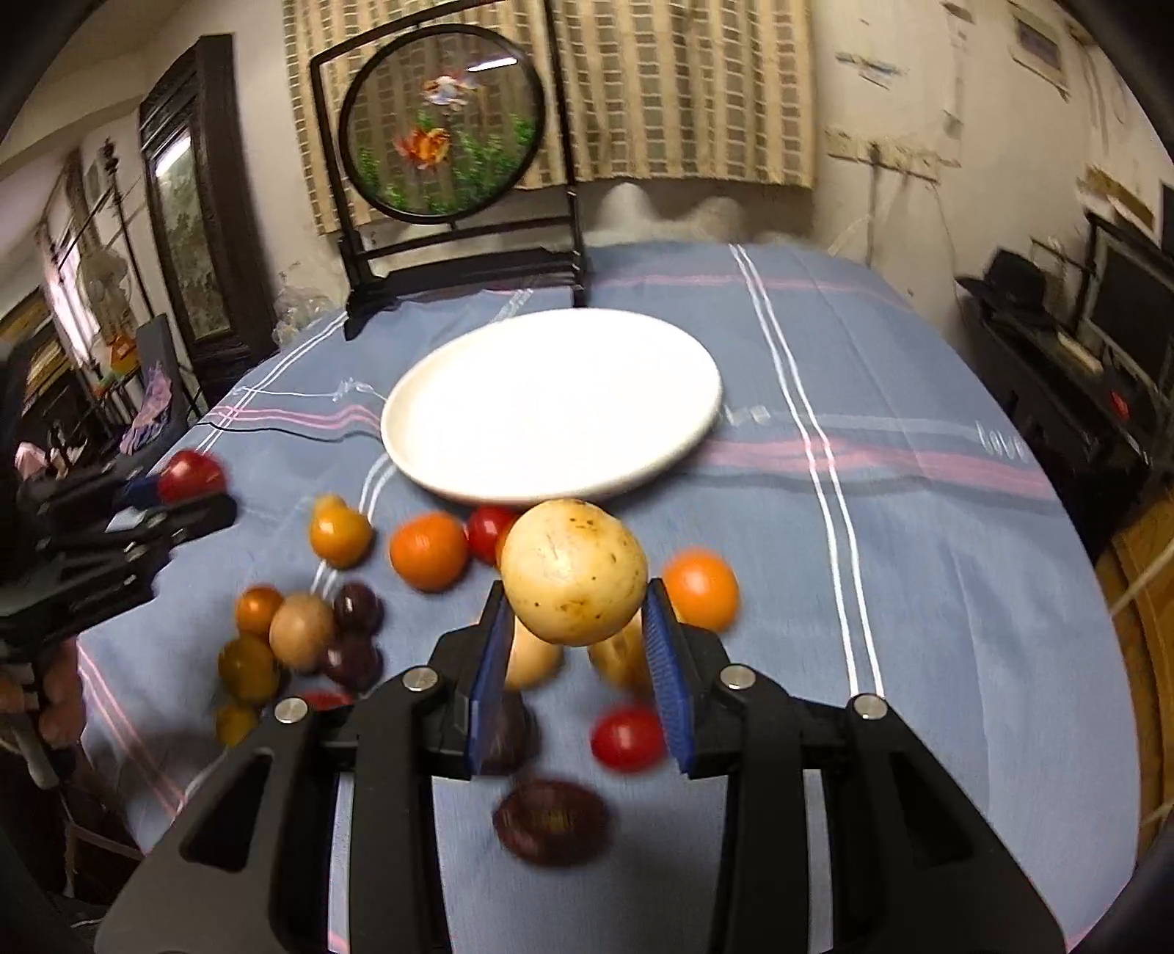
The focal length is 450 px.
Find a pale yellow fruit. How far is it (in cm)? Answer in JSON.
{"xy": [574, 570], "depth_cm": 10.0}
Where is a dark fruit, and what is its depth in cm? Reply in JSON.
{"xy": [552, 821], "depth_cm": 13.0}
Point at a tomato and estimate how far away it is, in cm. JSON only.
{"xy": [628, 738], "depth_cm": 14.8}
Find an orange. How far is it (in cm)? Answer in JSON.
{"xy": [700, 590], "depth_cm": 18.8}
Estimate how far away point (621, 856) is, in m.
0.130
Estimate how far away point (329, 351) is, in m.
0.528
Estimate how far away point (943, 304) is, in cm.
92.8
